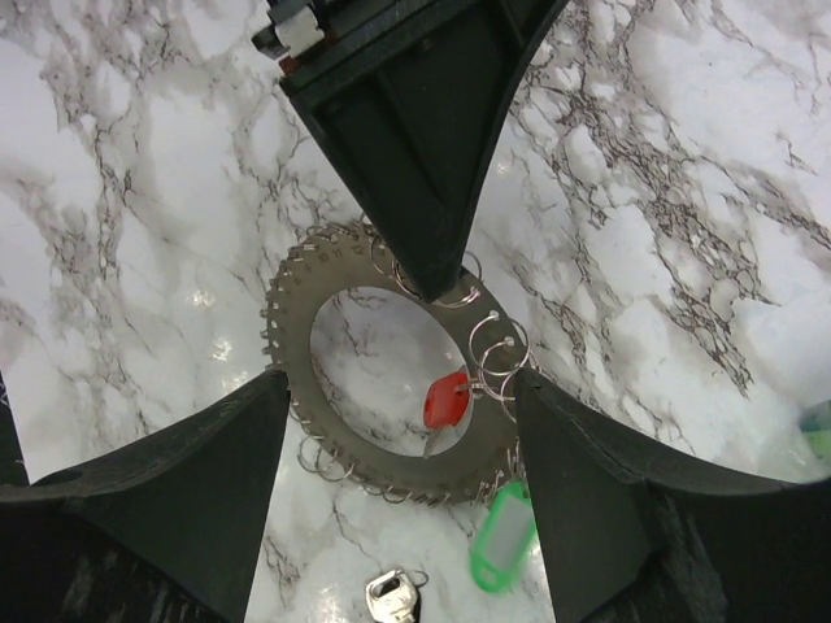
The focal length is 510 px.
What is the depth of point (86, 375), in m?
0.287
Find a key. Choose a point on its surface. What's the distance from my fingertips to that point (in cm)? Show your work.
Where the fingertips would meet: at (398, 381), depth ≈ 14.9 cm
Key: at (391, 593), depth ≈ 25.5 cm
Forward = object depth − fingertip depth = 25.5 − 14.9 = 10.6 cm
Right of the fingertips ≈ -0.8 cm
Down from the fingertips ≈ 12.1 cm
Distance = √(forward² + right² + down²) = √(10.6² + (-0.8)² + 12.1²) = 16.1 cm
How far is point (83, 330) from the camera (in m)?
0.294
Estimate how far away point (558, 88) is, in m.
0.325
